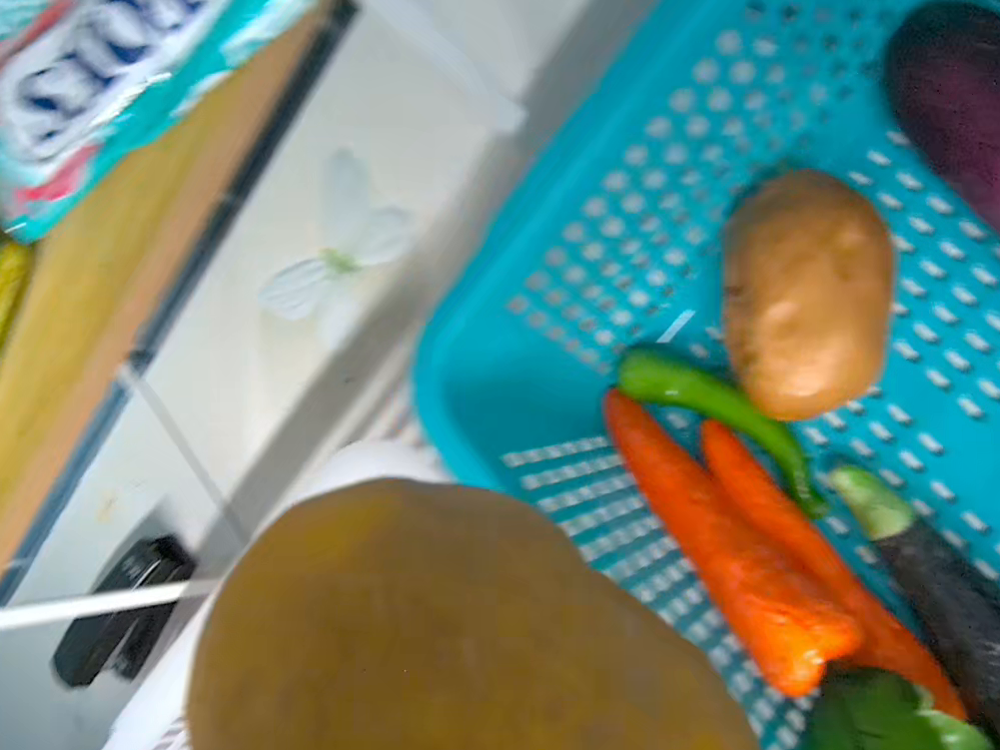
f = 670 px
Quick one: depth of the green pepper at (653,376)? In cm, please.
29.2 centimetres
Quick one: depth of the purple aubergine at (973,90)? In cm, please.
23.0 centimetres
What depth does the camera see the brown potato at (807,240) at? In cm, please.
24.0 centimetres
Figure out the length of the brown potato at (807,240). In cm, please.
8.6 centimetres
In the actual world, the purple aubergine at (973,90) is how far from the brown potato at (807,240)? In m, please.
0.070 metres
